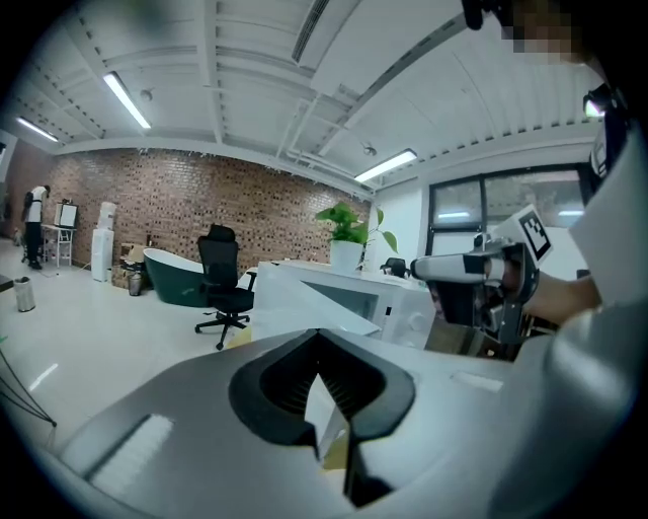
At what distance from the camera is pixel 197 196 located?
2.09m

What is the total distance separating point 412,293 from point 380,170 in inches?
98.31

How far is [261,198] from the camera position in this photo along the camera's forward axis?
2.56m

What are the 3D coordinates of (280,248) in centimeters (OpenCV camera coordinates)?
(-75.9, -16.1, 279.9)

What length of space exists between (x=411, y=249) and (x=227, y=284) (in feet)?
9.31

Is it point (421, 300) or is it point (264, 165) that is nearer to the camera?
point (421, 300)

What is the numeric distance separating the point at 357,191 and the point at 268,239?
7.238 ft

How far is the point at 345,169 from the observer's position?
2659 mm

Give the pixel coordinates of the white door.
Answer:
(304, 304)

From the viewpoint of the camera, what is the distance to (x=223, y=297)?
133.4 cm

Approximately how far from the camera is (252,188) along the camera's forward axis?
2.48 meters

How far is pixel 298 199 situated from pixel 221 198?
140.4 cm

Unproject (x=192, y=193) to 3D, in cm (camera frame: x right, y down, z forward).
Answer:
(-219.6, -110.0, 204.1)

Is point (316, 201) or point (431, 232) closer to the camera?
point (431, 232)

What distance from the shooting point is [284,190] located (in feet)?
8.91

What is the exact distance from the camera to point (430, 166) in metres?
2.07

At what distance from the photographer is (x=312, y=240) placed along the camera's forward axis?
3.05 metres

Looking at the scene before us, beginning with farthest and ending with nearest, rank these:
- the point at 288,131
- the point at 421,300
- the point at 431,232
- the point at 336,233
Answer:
the point at 431,232
the point at 288,131
the point at 336,233
the point at 421,300
